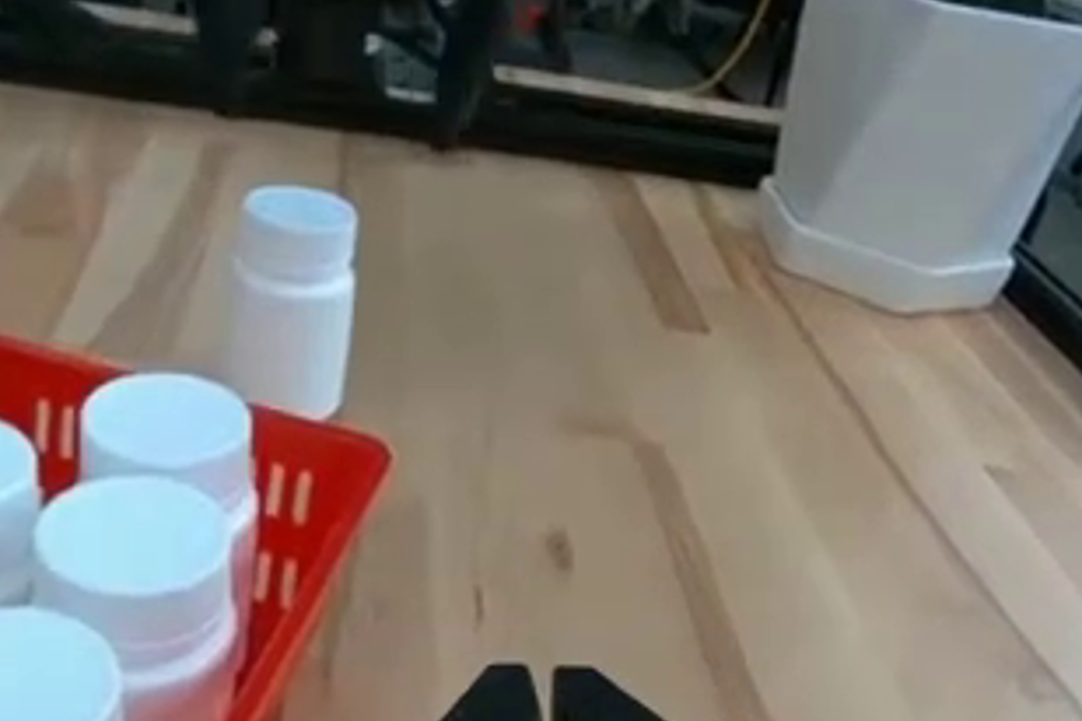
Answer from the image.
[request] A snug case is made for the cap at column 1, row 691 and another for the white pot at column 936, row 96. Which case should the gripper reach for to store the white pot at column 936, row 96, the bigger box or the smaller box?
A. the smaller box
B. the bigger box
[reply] B
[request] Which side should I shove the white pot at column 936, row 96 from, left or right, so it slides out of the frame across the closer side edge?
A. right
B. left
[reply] B
